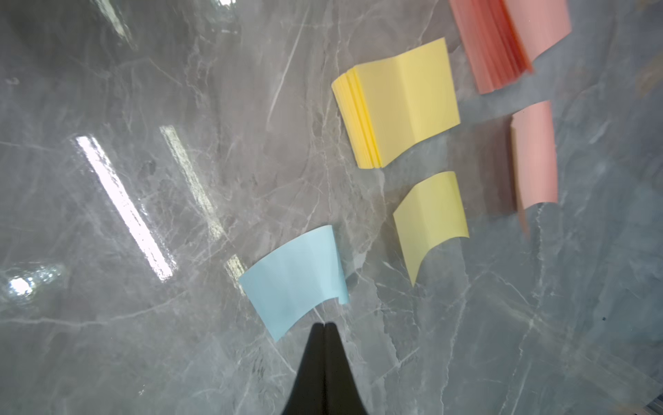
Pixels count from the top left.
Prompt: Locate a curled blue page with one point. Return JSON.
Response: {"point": [298, 280]}

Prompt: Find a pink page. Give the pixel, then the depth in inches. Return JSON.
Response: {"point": [535, 158], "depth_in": 6.9}

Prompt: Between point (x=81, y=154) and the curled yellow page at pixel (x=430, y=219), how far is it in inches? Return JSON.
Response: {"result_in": 8.6}

